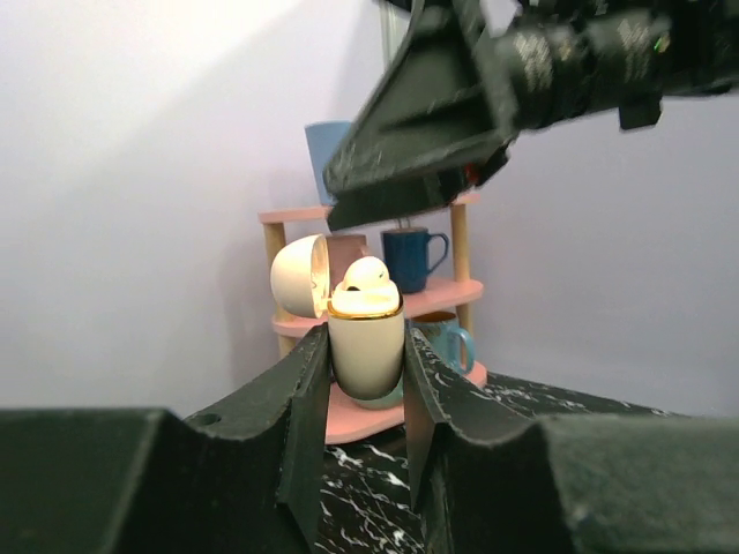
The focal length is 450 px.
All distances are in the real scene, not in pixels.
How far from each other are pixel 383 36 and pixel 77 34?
620mm

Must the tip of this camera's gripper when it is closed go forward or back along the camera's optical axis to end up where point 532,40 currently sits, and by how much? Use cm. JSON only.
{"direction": "forward", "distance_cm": 9.0}

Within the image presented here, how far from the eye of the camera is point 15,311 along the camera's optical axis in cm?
56.4

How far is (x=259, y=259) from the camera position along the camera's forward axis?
0.82 m

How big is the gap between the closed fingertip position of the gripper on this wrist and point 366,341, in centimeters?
2.6

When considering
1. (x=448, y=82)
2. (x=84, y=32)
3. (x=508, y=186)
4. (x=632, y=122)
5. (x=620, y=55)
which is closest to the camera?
(x=448, y=82)

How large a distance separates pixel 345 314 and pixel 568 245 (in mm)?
797

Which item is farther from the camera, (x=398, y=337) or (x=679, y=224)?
(x=679, y=224)

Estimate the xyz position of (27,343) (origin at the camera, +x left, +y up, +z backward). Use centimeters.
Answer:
(44.5, -8.0, -57.6)

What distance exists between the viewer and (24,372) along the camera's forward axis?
0.58m

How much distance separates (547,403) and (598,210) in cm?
34.6

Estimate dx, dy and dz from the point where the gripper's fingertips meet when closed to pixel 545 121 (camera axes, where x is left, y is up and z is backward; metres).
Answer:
(-0.102, 0.111, -0.107)

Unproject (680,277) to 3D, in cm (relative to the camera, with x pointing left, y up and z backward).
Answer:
(-49.9, 0.6, -71.8)

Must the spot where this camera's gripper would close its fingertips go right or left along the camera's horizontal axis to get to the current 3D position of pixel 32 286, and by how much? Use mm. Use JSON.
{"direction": "left", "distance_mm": 435}

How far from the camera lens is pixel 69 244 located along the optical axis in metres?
0.60

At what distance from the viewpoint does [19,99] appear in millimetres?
548

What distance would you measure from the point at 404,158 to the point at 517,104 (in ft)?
0.27

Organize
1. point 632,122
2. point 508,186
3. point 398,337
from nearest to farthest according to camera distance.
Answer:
point 398,337
point 632,122
point 508,186

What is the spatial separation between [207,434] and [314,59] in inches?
36.96

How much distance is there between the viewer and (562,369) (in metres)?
0.87

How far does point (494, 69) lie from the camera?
0.20 metres

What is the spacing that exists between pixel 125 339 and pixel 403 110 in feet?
2.01

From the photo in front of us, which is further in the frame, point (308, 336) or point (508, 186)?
point (508, 186)

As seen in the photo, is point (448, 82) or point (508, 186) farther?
point (508, 186)

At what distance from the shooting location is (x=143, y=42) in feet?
2.11

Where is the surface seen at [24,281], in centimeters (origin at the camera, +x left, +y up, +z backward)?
(44.2, 0.0, -56.8)

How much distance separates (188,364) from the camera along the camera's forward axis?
0.74m
